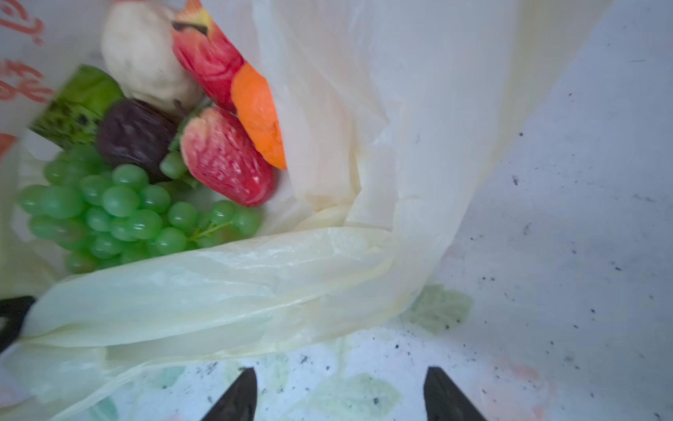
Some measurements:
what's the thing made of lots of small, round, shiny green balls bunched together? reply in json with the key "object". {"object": "bunch of grapes"}
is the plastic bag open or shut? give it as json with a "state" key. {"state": "open"}
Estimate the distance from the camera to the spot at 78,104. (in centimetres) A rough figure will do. about 20 cm
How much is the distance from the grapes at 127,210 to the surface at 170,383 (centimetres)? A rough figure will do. about 12 cm
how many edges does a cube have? a cube has twelve edges.
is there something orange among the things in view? yes, there's an orange item near the red ones.
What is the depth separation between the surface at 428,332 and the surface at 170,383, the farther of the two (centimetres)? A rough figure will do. about 3 cm
